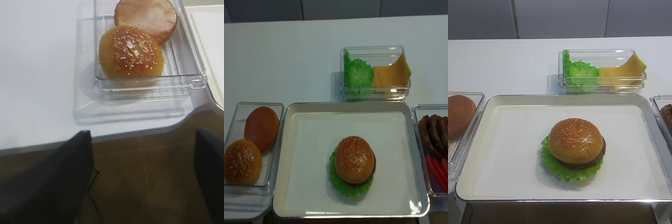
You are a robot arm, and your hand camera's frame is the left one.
The along-axis distance from the fingertips to the bun box at pixel <145, 79> works out to 15 cm.
